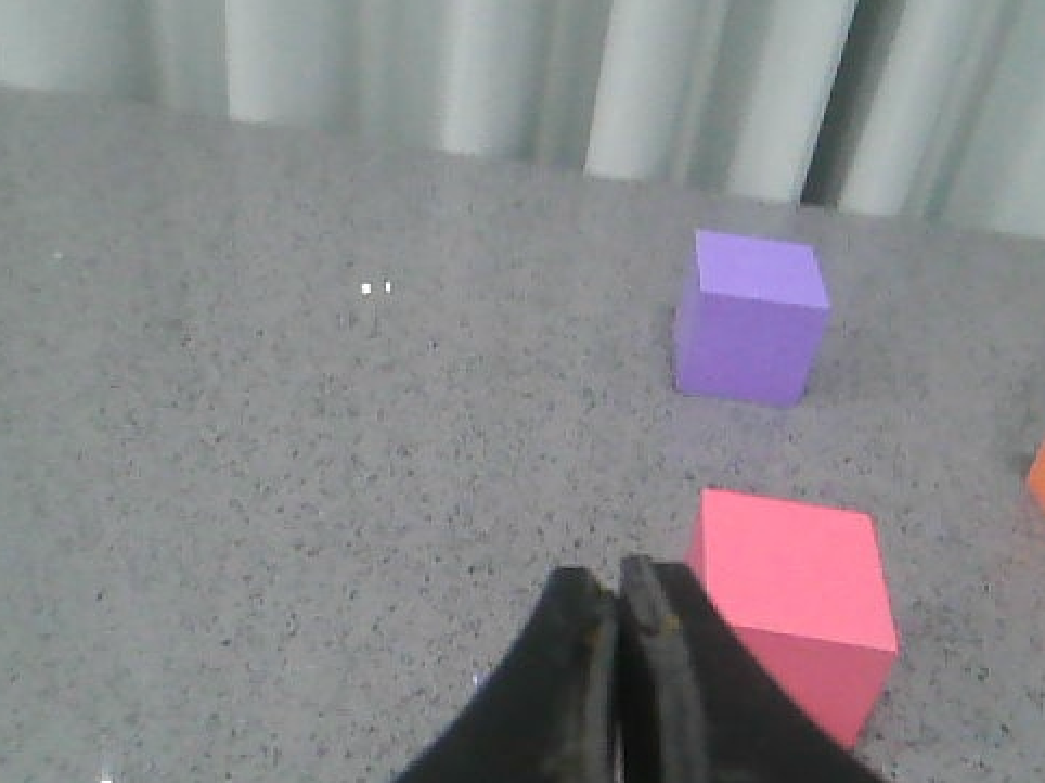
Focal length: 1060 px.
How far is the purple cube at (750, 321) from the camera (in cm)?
52.7
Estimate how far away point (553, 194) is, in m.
0.67
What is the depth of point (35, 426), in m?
0.43
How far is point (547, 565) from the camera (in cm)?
41.4
